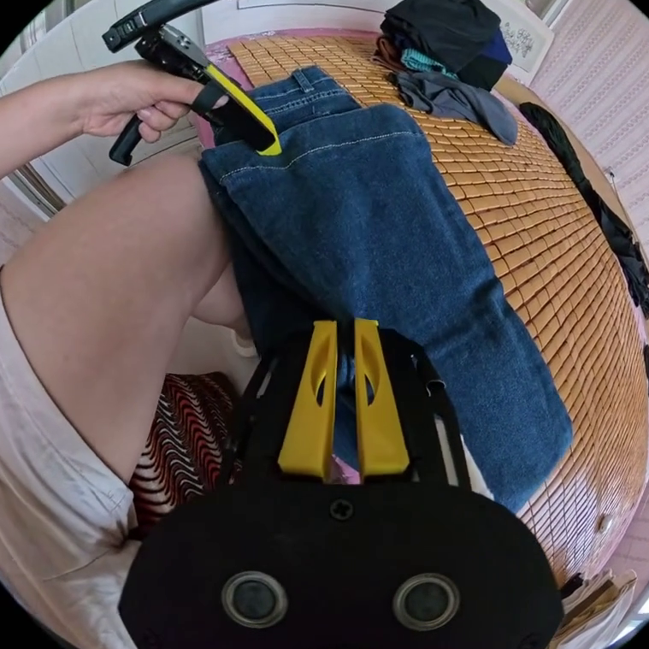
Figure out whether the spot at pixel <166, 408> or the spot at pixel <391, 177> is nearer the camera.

Should be the spot at pixel <391, 177>.

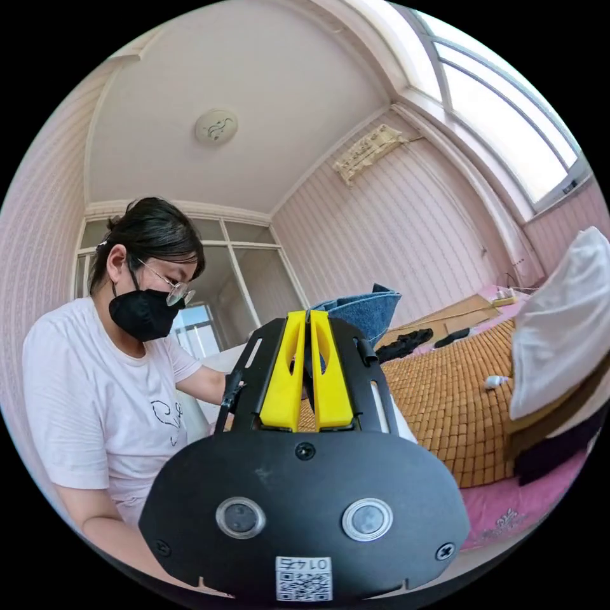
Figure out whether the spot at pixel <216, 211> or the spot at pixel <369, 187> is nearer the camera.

Should be the spot at pixel <369, 187>.

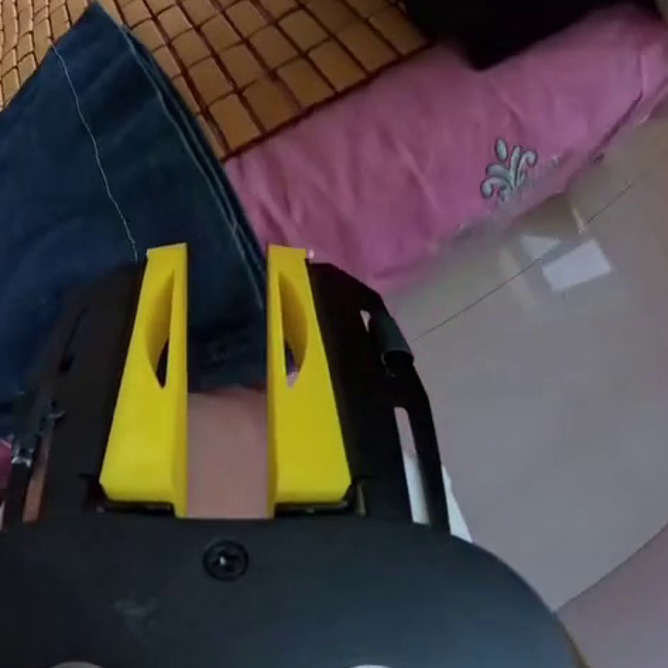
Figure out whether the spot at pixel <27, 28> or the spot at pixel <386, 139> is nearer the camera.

Should be the spot at pixel <386, 139>.

